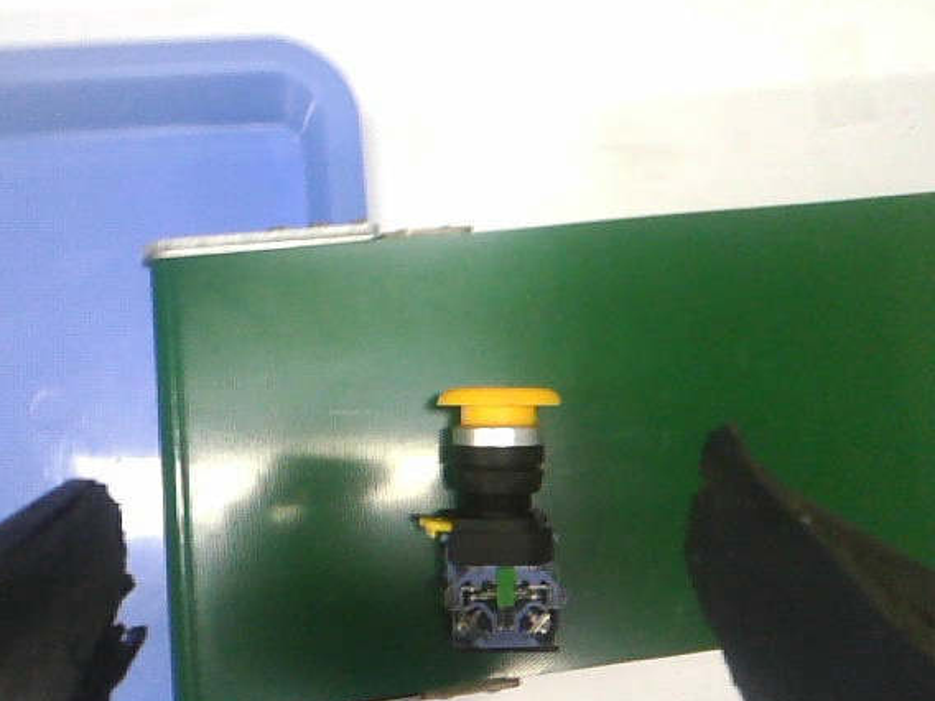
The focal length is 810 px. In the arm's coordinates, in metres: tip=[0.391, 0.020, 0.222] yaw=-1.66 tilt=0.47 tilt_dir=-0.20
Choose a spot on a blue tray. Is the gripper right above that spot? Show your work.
Blue tray: pixel (37, 167)
Where the gripper would land: (368, 497)
Gap right in the image ≈ -0.130 m
Gap up in the image ≈ 0.120 m
Image right, in the arm's axes = (cos(yaw), sin(yaw)) = (cos(-1.66), sin(-1.66)) = (-0.089, -0.996)
Image up, in the arm's axes = (-sin(yaw), cos(yaw)) = (0.996, -0.089)
Move = gap right × image right + gap up × image up = -0.130 × (-0.089, -0.996) + 0.120 × (0.996, -0.089) = (0.131, 0.119) m
New position = tip + move = (0.391, 0.020) + (0.131, 0.119) = (0.522, 0.139) m
Length of the move = √(0.131² + 0.119²) = 0.177 m
Lined up (within 0.02 m)? 0.177 ≥ 0.02, so no
